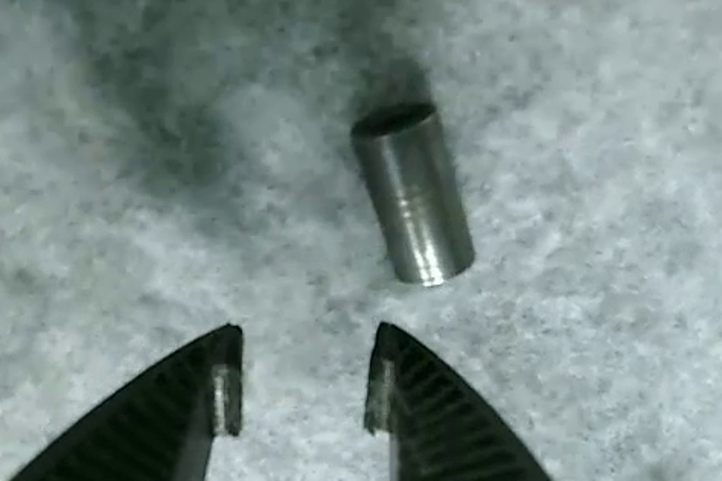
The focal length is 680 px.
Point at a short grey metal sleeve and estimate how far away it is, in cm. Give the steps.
Position in the image: (413, 195)
Opposite edges: (388, 107), (446, 280)
Apparent size = √((446 − 388)² + (280 − 107)²) = 182 px
Physical size ≈ 3.7 cm
Distance = focal length × physical size ÷ apparent size = 680 × 3.7 ÷ 182 = 13.8 cm
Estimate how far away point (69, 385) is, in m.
0.146
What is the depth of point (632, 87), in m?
0.151
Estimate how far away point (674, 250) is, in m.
0.165
